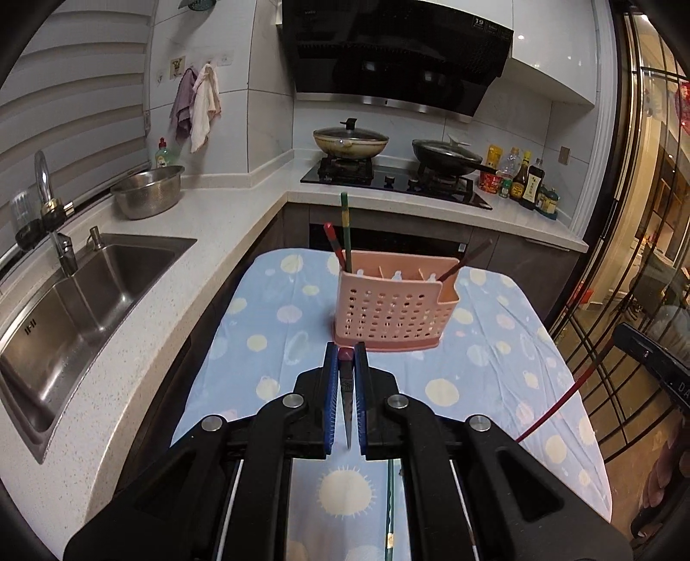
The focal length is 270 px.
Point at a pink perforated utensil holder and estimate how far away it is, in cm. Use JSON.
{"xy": [390, 310], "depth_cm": 37.0}
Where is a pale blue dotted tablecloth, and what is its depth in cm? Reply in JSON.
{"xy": [495, 344], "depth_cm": 44.1}
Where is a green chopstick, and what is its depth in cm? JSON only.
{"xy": [390, 504], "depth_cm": 22.2}
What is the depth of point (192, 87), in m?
0.592
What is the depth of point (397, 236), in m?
0.928
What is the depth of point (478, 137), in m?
1.148
